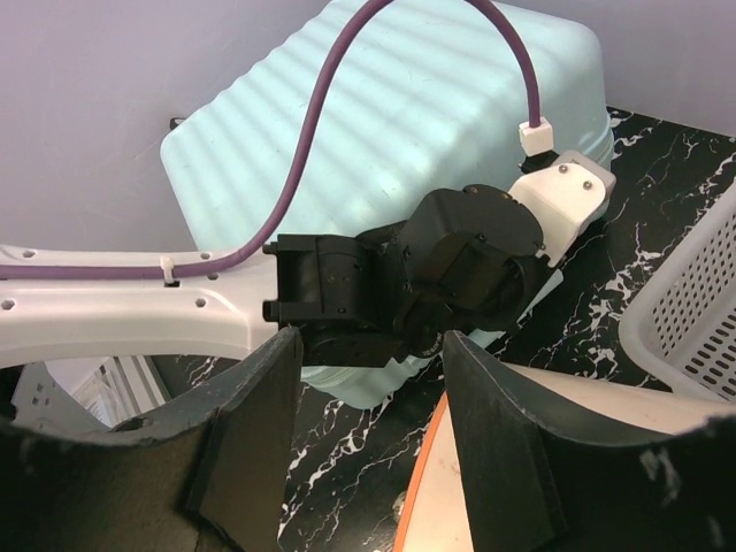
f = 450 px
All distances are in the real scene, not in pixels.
Please give distance of pixel (411, 321) from pixel (608, 102). Spell it out.
Fifty-four centimetres.
Please give distance of pixel (700, 81) from pixel (619, 381). Spell it out.
Thirty-six centimetres.
Please give distance of pixel (557, 437) from pixel (367, 534). Spell it out.
Forty-seven centimetres.
Could you check if pixel (557, 437) is closer to the camera than 14 centimetres? Return a boolean.
True
Are the camera and pixel (608, 102) less than 90 centimetres apart? Return a boolean.
True
please estimate depth for pixel (353, 447)
Spell it out.
Fifty-two centimetres.
For this image, is pixel (411, 321) less than 10 centimetres away from the camera? Return a boolean.
False
Give me the range from the camera to pixel (700, 81). Spell it out.
Fifty-one centimetres.
